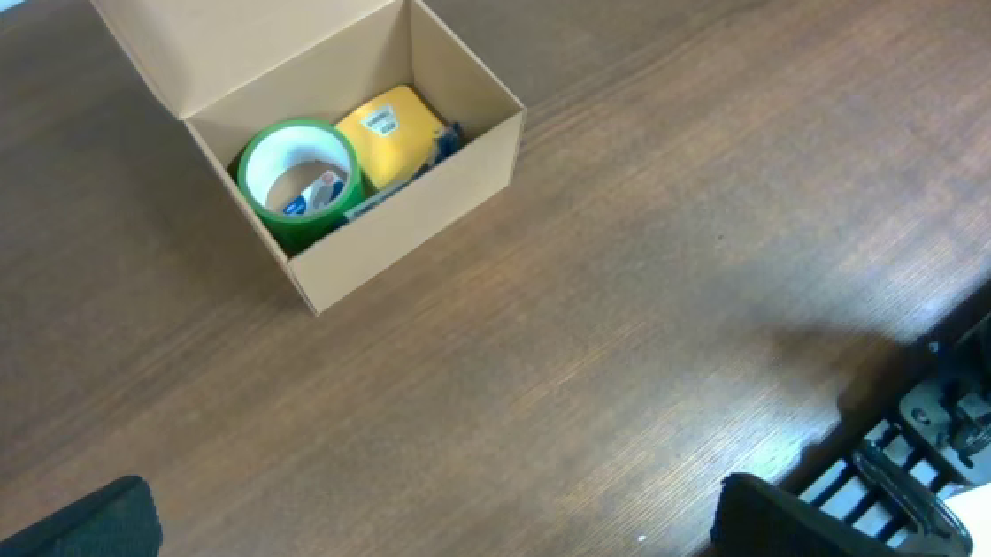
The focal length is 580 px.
Query: If the image is revealed gradually from the bottom up, which of the tape roll seen at (298, 142) or the lid seen at (204, 34) appears first?
[A] the lid [B] the tape roll
Result: B
Query: Hit the lid seen at (204, 34) sideways toward the farthest side edge of the frame. Which way is that, left or right?
[A] left [B] right
Result: B
Query: To centre the tape roll seen at (298, 142) in the photo, should the camera be panned left or right?
[A] right [B] left
Result: B
